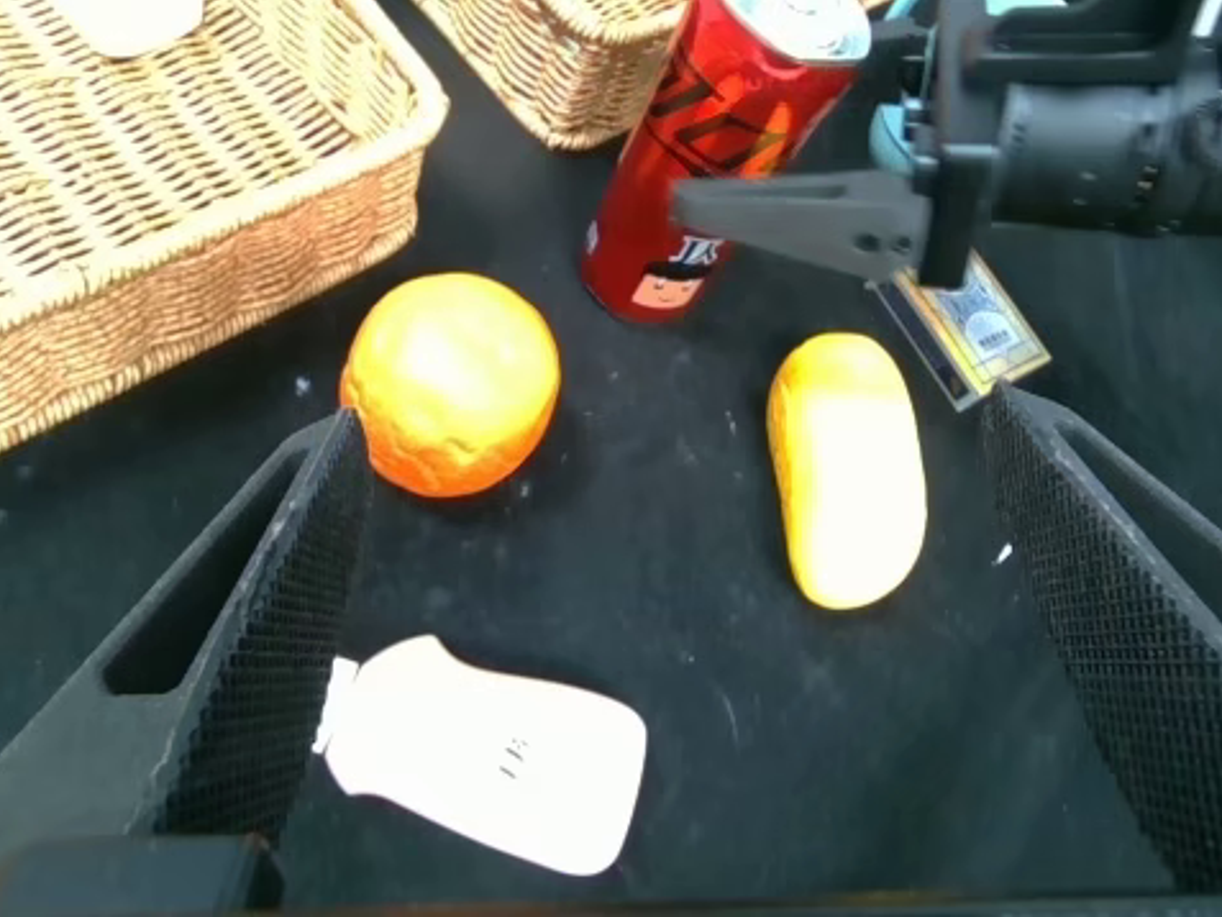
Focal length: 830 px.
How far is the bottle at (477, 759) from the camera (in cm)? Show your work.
True size ≈ 4.8 cm
Opposite edges: (453, 830), (507, 673)
Apparent size = √((507 − 453)² + (830 − 673)²) = 166 px
Distance = focal length × true size ÷ apparent size = 830 × 4.8 ÷ 166 = 24.0 cm
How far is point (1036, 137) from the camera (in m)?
0.245
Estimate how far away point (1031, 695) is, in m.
0.358
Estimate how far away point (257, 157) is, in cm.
33.3
